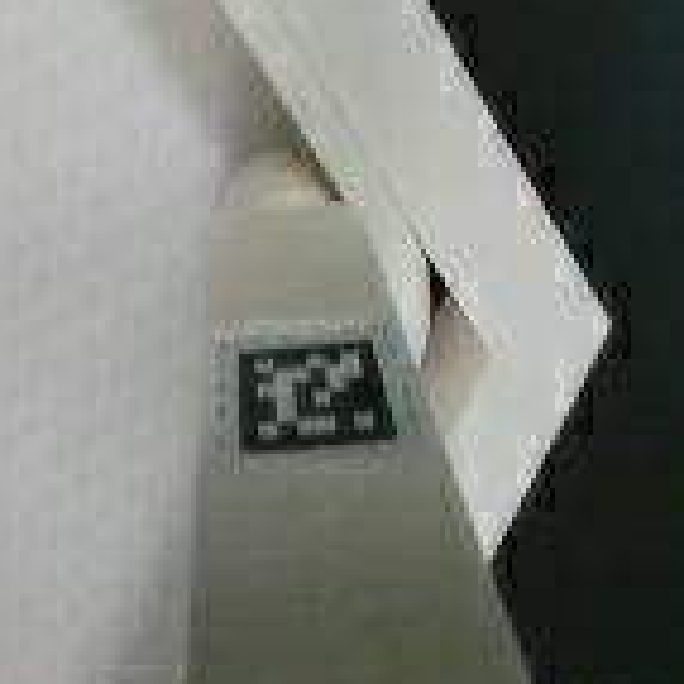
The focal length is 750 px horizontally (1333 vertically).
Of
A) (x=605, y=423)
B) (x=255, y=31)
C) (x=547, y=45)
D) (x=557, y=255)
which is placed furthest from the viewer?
(x=605, y=423)

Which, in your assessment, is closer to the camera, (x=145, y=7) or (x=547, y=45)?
(x=145, y=7)

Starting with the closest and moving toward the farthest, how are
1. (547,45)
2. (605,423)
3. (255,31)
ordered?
(255,31)
(547,45)
(605,423)

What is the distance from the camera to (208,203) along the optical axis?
0.588 ft

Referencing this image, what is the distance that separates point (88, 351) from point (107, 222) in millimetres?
19

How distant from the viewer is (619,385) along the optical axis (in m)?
0.21

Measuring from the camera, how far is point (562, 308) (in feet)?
0.57

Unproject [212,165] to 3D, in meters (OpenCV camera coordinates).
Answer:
(-0.031, -0.024, 0.178)

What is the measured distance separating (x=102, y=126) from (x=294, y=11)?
2.00 inches

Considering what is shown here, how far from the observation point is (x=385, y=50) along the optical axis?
0.15 metres

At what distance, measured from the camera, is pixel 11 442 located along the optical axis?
0.18 meters

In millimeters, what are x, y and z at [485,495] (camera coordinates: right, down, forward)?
(33, 20, 178)

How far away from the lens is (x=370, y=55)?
154 millimetres

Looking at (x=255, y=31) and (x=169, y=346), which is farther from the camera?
(x=169, y=346)

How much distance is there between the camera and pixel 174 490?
19.0cm

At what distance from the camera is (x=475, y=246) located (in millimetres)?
166

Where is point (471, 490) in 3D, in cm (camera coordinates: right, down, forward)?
(3.0, 1.9, 17.8)

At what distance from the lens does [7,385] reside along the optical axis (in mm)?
177

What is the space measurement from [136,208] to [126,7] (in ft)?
0.09

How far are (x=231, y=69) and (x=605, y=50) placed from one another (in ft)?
0.31

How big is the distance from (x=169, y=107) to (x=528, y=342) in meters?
0.09

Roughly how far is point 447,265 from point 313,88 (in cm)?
3.7

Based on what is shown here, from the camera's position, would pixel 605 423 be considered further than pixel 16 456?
Yes
